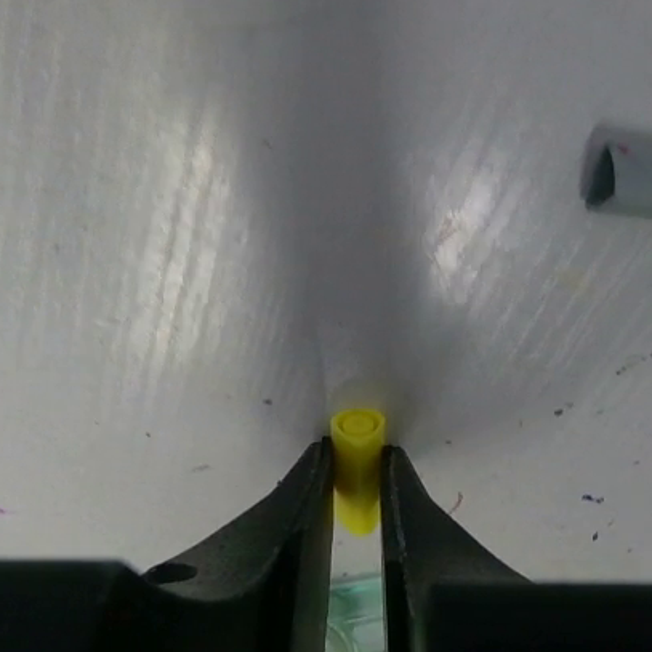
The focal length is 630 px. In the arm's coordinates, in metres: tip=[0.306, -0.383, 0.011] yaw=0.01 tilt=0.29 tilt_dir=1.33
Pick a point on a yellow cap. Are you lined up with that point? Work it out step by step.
Yellow cap: at (358, 428)
Where the gripper would land: (360, 458)
Gap right in the image ≈ -0.001 m
Gap up in the image ≈ 0.012 m
Image right, in the arm's axes = (cos(yaw), sin(yaw)) = (cos(0.01), sin(0.01)) = (1.000, 0.010)
Image up, in the arm's axes = (-sin(yaw), cos(yaw)) = (-0.010, 1.000)
Move = gap right × image right + gap up × image up = -0.001 × (1.000, 0.010) + 0.012 × (-0.010, 1.000) = (-0.001, 0.012) m
New position = tip + move = (0.306, -0.383) + (-0.001, 0.012) = (0.305, -0.371) m
Length of the move = √((-0.001)² + 0.012²) = 0.012 m
Lined up (within 0.02 m)? 0.012 < 0.02, so yes
